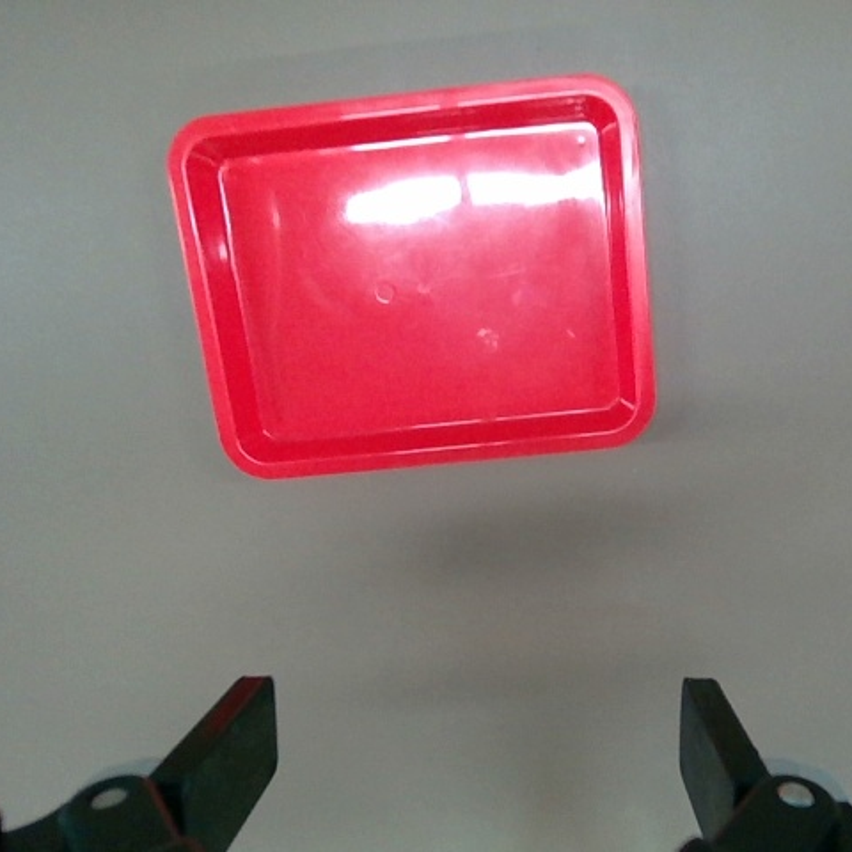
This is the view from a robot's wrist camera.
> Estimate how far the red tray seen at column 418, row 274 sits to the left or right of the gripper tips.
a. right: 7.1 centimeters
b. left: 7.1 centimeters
b
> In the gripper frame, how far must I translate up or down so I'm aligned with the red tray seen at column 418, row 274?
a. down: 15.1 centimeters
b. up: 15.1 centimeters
b
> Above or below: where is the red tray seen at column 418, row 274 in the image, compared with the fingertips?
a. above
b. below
a
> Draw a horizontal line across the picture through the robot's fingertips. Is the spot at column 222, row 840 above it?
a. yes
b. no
b
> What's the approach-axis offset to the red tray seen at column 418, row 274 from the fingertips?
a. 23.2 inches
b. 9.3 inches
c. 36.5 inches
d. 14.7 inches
d
